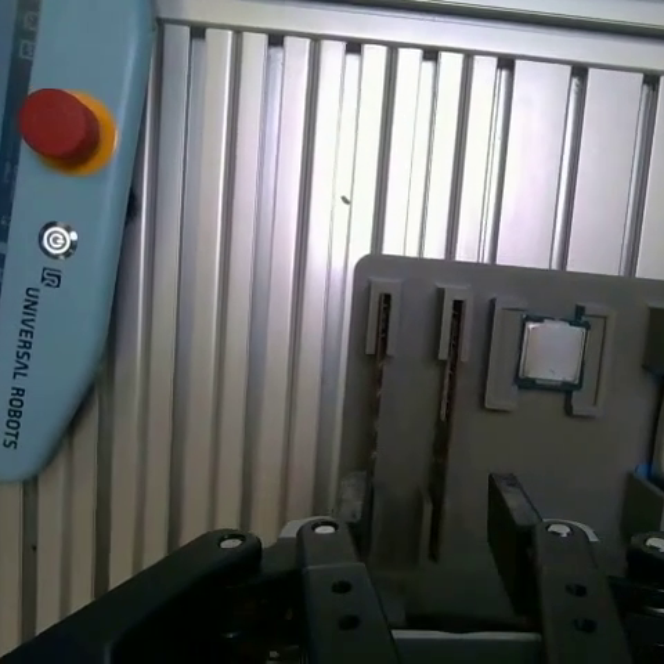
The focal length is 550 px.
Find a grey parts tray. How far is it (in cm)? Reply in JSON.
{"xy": [429, 428], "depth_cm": 29.5}
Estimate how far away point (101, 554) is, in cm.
30.6
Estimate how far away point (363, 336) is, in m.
0.29
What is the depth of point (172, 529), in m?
0.30
